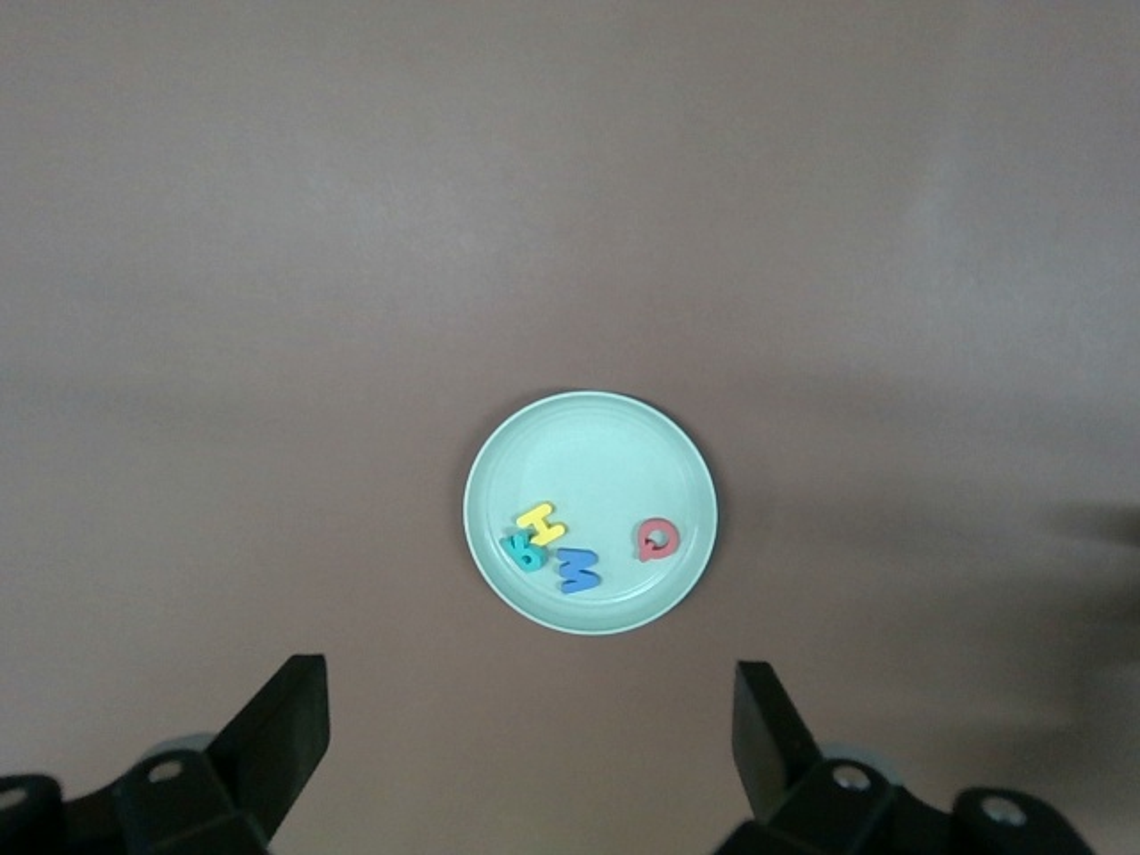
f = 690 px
Does the pale mint-green round plate near <595, 455> have a width larger than 400 millimeters? (Y/N) N.
Hey, the place where the pale mint-green round plate near <595, 455> is: how would the small yellow H-shaped toy letter near <547, 533> have to move to get there, in the camera's left/right, up/down and forward/back? Right: 39 millimeters, up: 64 millimeters, back: 8 millimeters.
